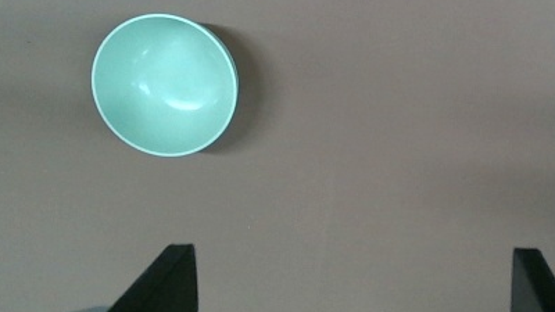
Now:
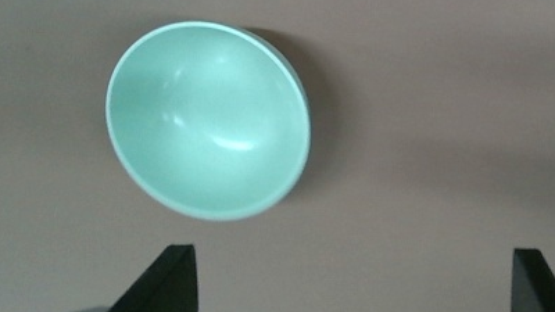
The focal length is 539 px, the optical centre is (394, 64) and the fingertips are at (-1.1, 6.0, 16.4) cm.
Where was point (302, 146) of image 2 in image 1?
[232, 99]
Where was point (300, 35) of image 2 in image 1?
[233, 27]
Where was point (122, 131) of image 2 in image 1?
[103, 96]
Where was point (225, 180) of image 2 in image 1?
[177, 130]
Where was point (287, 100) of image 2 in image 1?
[223, 71]
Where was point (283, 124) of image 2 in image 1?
[220, 88]
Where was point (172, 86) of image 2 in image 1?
[140, 62]
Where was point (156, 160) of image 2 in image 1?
[127, 115]
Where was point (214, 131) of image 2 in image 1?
[170, 95]
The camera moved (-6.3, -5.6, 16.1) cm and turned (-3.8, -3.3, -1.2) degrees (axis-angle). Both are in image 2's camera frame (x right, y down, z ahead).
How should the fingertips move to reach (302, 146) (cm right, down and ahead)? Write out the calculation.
In image 1: (232, 99)
Lens distortion: small
With the camera's turn undone = (232, 99) rotated by (3.8, 3.3, 1.2) degrees = (265, 60)
Parallax in y = 60 - 146 = -86 px
Pixels from centre = 60 - 64 = -4 px
Depth = (focal length · move down - pixels from centre · move ahead) / parallax = (539 · (-5.6) - (-4) · 16.1) / (-86) = (-3018.4 - (-64.4)) / (-86) = -2954 / (-86) = 34.3 cm
Right of the camera = (x - centre x) · depth / focal length = (302 - 394) · 34.3 / 539 = -5.9 cm
Down from the camera = (y - centre y) · depth / focal length = (146 - 64) · 34.3 / 539 = 5.2 cm
Offset = (right, down, depth) - fingertips = (-5.9, 5.2, 34.3) - (-1.1, 6.0, 16.4) = (-4.8, -0.8, 17.9) cm
Would the fingertips close on that exact spot? no
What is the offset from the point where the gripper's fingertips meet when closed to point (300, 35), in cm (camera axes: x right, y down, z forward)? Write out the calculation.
In image 1: (233, 27)
Lens distortion: small
With the camera's turn undone = (233, 27) rotated by (3.8, 3.3, 1.2) degrees = (266, -11)
Parallax in y = -11 - 35 = -46 px
Pixels from centre = -11 - 64 = -75 px
Depth = (focal length · move down - pixels from centre · move ahead) / parallax = (539 · (-5.6) - (-75) · 16.1) / (-46) = (-3018.4 - (-1207.5)) / (-46) = -1810.9 / (-46) = 39.4 cm
Right of the camera = (x - centre x) · depth / focal length = (300 - 394) · 39.4 / 539 = -6.9 cm
Down from the camera = (y - centre y) · depth / focal length = (35 - 64) · 39.4 / 539 = -2.1 cm
Offset = (right, down, depth) - fingertips = (-6.9, -2.1, 39.4) - (-1.1, 6.0, 16.4) = (-5.8, -8.1, 23.0) cm
Would the fingertips close on that exact spot? no
